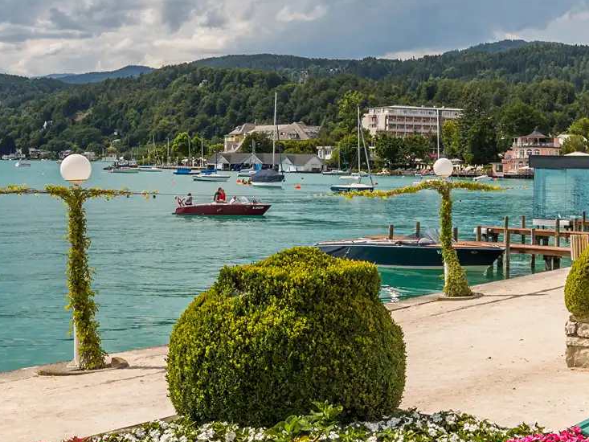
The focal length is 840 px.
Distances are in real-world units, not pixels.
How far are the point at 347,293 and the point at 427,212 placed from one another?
68173 millimetres

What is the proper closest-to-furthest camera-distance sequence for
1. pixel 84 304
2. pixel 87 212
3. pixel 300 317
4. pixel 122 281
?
1. pixel 300 317
2. pixel 84 304
3. pixel 122 281
4. pixel 87 212

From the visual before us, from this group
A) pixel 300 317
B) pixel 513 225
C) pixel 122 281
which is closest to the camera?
pixel 300 317

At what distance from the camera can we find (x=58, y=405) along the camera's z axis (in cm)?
798

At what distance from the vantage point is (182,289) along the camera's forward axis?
27593 millimetres

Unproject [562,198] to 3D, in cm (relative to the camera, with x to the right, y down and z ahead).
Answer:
(1131, -98, 3478)

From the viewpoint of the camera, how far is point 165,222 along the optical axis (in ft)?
196

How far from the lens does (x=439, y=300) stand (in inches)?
551

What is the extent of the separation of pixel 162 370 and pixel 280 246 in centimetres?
3159

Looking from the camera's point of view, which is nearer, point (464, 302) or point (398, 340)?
point (398, 340)

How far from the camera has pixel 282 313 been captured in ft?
18.9

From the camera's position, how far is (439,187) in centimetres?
1510

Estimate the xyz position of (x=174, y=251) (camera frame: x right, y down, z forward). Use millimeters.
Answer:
(-5574, 1383, 40369)

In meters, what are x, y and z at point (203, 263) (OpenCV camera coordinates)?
(-3.70, 1.72, 35.46)

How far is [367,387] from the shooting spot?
5.88m

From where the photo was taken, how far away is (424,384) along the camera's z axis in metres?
8.11

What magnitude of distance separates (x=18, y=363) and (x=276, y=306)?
40.7ft

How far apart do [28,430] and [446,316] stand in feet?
22.2

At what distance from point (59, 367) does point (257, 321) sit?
5.02 meters

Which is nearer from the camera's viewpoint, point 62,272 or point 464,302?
point 464,302

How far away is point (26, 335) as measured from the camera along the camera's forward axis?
794 inches

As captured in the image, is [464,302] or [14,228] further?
[14,228]

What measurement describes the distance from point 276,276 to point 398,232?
148ft
